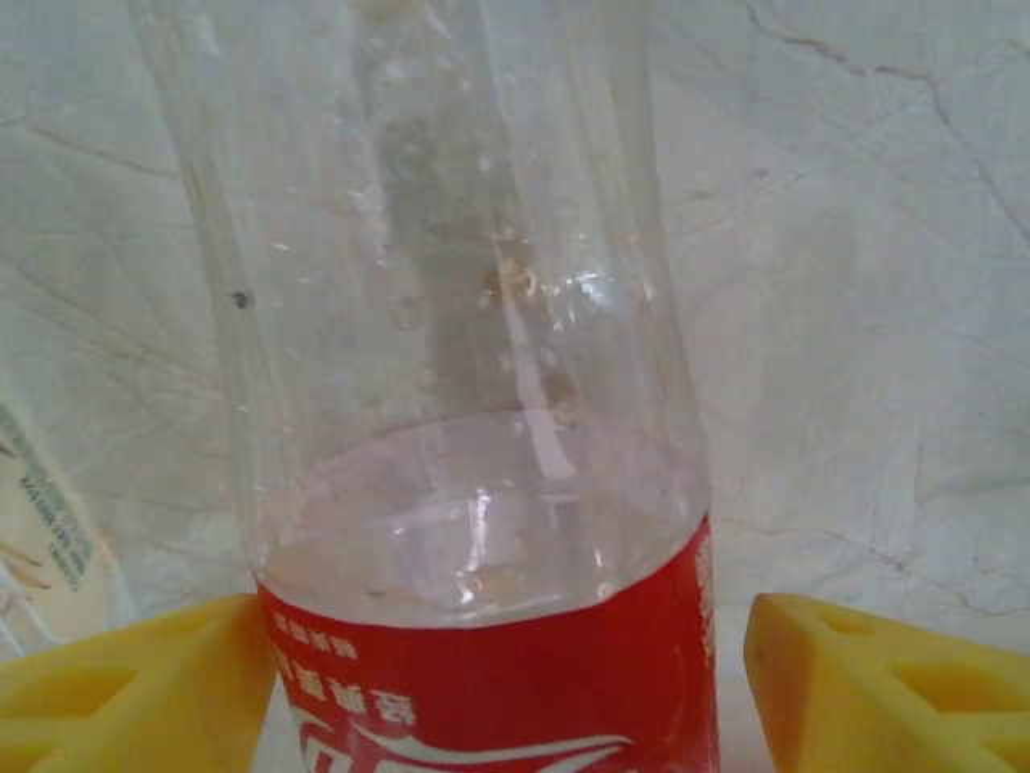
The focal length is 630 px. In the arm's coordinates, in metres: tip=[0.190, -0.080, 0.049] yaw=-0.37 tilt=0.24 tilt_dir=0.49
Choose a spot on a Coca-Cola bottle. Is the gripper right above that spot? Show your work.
Coca-Cola bottle: at (420, 176)
Where the gripper would land: (511, 627)
Error right in the image ~ -0.009 m
Error up in the image ~ 0.065 m
Image right, in the arm's axes = (cos(yaw), sin(yaw)) = (cos(-0.37), sin(-0.37)) = (0.932, -0.362)
Image up, in the arm's axes = (-sin(yaw), cos(yaw)) = (0.362, 0.932)
Move = error right * image right + error up * image up = -0.009 * (0.932, -0.362) + 0.065 * (0.362, 0.932) = (0.015, 0.064) m
Target = tip + move = (0.190, -0.080) + (0.015, 0.064) = (0.205, -0.016) m
Length of the move = sqrt(0.015**2 + 0.064**2) = 0.066 m
Lined up (within 0.02 m)? 0.066 >= 0.02, so no
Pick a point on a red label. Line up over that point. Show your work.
Red label: at (599, 688)
Where the gripper would land: (511, 627)
Error right in the image ~ 0.007 m
Error up in the image ~ 0.008 m (as if seen from straight overhead; perspective puts the point's pixel below the landing spot)
Image right, in the arm's axes = (cos(yaw), sin(yaw)) = (cos(-0.37), sin(-0.37)) = (0.932, -0.362)
Image up, in the arm's axes = (-sin(yaw), cos(yaw)) = (0.362, 0.932)
Move = error right * image right + error up * image up = 0.007 * (0.932, -0.362) + 0.008 * (0.362, 0.932) = (0.009, 0.005) m
Target = tip + move = (0.190, -0.080) + (0.009, 0.005) = (0.199, -0.075) m
Length of the move = sqrt(0.009**2 + 0.005**2) = 0.010 m
Already lined up (within 0.02 m)? 0.010 < 0.02, so yes
